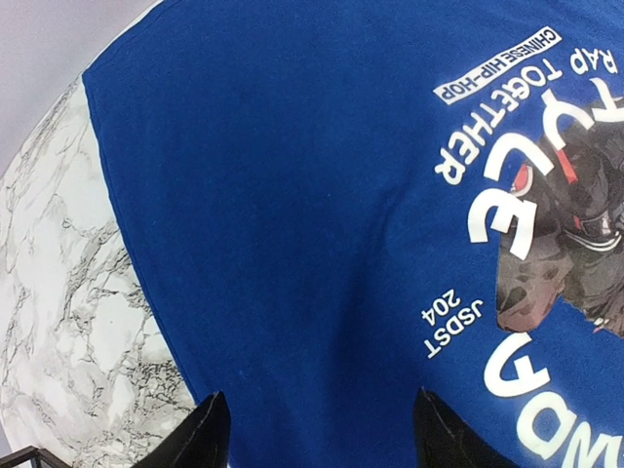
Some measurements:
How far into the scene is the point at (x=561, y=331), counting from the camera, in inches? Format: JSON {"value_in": 4.3}
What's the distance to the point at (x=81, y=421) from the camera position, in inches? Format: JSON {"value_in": 6.7}
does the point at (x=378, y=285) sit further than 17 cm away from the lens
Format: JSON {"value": false}
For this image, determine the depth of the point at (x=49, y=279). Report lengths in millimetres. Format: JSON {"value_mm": 194}
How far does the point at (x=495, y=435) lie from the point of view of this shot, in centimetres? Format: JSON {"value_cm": 10.9}
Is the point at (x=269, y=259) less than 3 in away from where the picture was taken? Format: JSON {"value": false}
